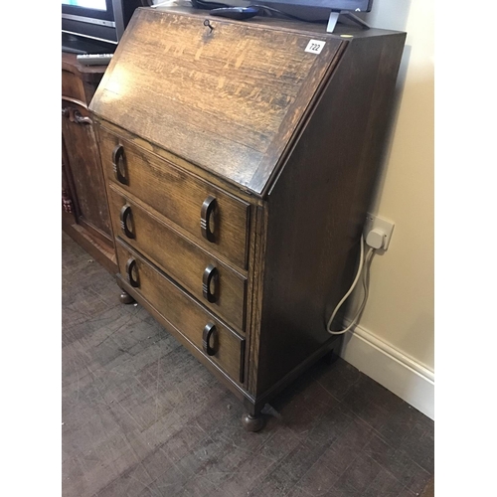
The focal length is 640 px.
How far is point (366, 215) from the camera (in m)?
1.872
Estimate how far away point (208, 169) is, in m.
1.550
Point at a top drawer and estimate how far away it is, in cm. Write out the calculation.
Position in the image: (179, 197)
Edge pixels: (99, 133), (247, 243)
Apparent size = √((247 - 99)² + (243 - 133)²) = 184 px
Real size ≈ 49.2 cm
Distance from the camera = focal length × real size / apparent size = 640 × 49.2 / 184 = 171.1 cm
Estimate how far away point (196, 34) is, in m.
1.683
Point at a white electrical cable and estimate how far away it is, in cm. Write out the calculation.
Position in the image: (356, 279)
Edge pixels: (337, 334), (370, 247)
Apparent size = √((370 - 337)² + (334 - 247)²) = 93 px
Real size ≈ 28.4 cm
Distance from the camera = focal length × real size / apparent size = 640 × 28.4 / 93 = 195.4 cm
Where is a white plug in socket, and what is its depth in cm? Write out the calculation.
Position in the image: (377, 232)
Edge pixels: (369, 213), (384, 249)
Apparent size = √((384 - 369)² + (249 - 213)²) = 39 px
Real size ≈ 11.6 cm
Distance from the camera = focal length × real size / apparent size = 640 × 11.6 / 39 = 190.4 cm
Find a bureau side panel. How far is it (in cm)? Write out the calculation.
Position in the image: (324, 210)
Edge pixels: (267, 395), (375, 37)
Apparent size = √((375 - 267)² + (395 - 37)²) = 374 px
Real size ≈ 96.4 cm
Distance from the camera = focal length × real size / apparent size = 640 × 96.4 / 374 = 165.0 cm
